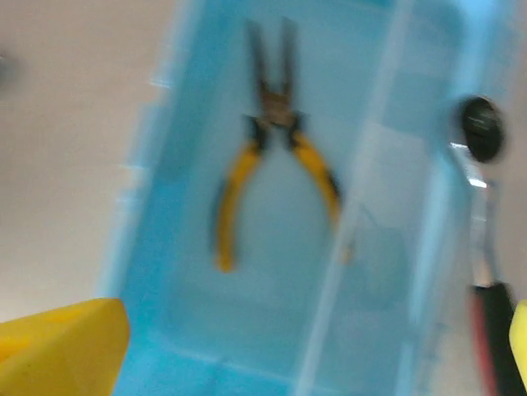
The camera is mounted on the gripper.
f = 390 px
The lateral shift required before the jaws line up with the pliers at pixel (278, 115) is 0.025 m left.
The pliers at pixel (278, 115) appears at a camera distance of 0.241 m.
